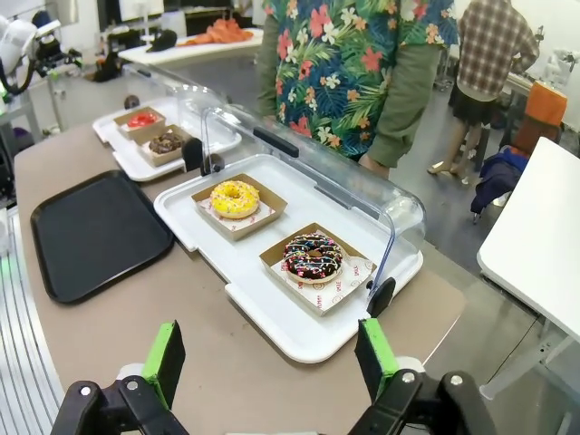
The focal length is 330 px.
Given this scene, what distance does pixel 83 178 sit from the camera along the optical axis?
722mm

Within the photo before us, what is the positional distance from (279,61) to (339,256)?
55.6 cm

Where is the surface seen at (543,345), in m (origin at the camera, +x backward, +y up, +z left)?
(-0.539, -0.262, -0.574)

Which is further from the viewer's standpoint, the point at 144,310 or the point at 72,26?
the point at 72,26

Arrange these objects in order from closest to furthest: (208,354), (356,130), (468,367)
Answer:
(208,354), (356,130), (468,367)

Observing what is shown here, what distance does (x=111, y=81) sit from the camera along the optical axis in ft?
12.752

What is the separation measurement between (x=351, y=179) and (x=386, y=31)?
14.21 inches

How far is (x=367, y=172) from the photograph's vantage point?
1.480 ft

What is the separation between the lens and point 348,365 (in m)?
0.396

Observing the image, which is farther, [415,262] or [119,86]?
[119,86]

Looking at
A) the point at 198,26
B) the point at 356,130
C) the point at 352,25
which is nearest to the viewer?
the point at 352,25

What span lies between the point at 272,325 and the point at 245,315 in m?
0.061

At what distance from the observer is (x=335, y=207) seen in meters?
0.639

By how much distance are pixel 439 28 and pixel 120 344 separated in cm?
78.4

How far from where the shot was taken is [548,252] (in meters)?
0.543

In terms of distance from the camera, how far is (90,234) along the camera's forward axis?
0.579 m

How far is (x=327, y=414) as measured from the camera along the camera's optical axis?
353mm

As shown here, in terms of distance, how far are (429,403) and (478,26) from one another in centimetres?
183.1

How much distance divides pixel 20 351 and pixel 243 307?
0.506 metres

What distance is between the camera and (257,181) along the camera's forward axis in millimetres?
731

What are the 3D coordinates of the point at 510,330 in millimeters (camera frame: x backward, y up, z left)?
(-1182, -456, -1003)

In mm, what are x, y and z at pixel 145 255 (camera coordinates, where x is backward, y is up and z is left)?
(-546, -48, 246)

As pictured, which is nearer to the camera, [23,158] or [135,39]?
[23,158]
